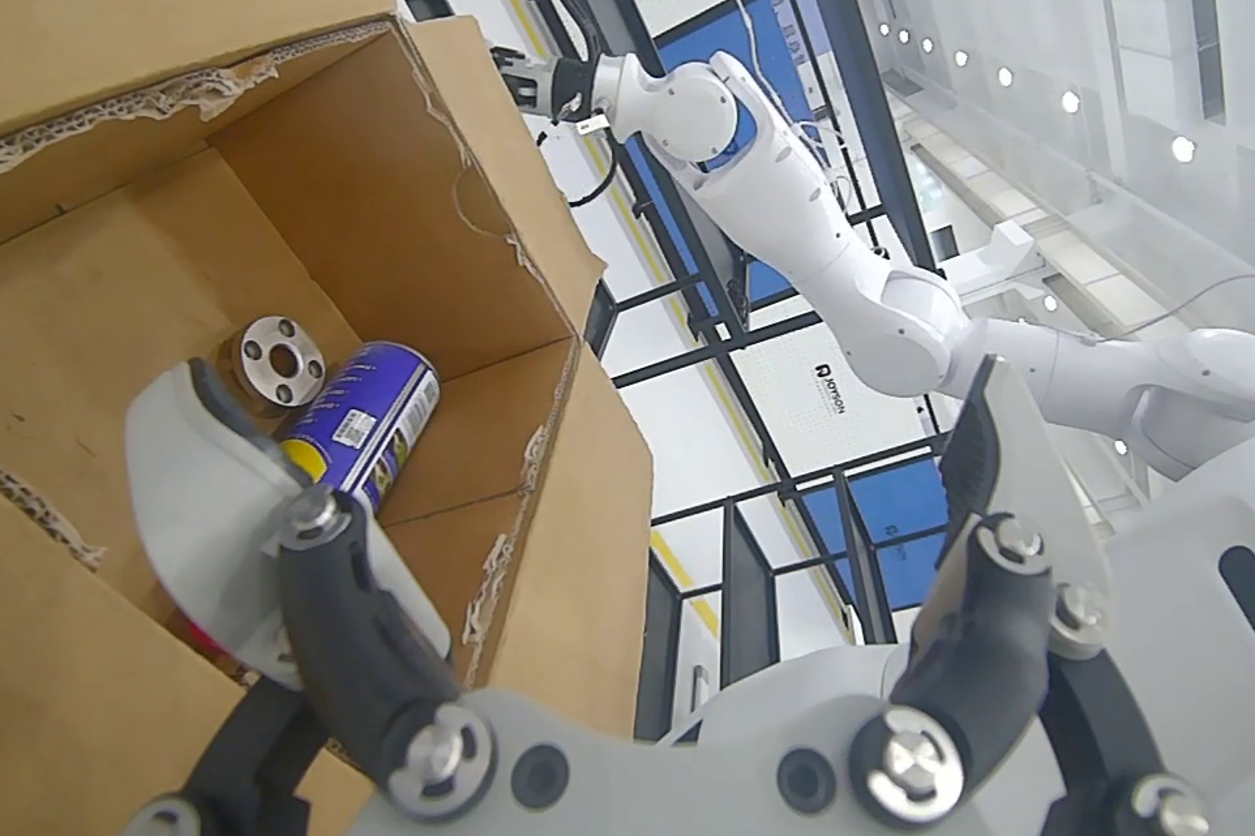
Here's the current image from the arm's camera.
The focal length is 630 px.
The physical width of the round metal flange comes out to 5.3 cm.
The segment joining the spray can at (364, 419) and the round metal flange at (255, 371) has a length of 6.3 cm.
